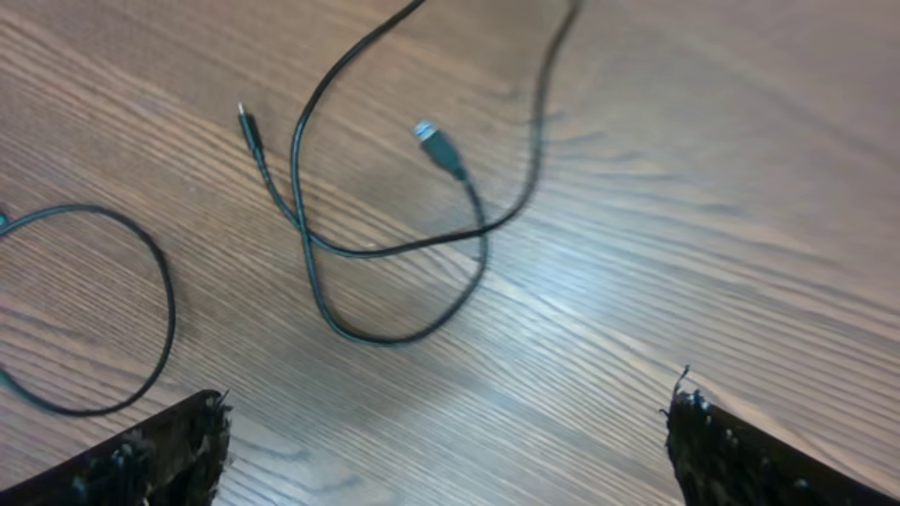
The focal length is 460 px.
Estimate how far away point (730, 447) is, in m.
0.075
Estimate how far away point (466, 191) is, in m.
0.311
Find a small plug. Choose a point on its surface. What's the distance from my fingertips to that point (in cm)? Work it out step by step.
Where the fingertips would meet: at (446, 415), depth ≈ 9.5 cm
Small plug: at (436, 142), depth ≈ 30.6 cm
Ahead = object depth - fingertip depth = 30.6 - 9.5 = 21.1 cm
Right of the fingertips ≈ -0.9 cm
Down from the fingertips ≈ -10.8 cm
Distance = √(ahead² + right² + down²) = √(21.1² + (-0.9)² + (-10.8)²) = 23.7 cm
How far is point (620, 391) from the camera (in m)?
0.311
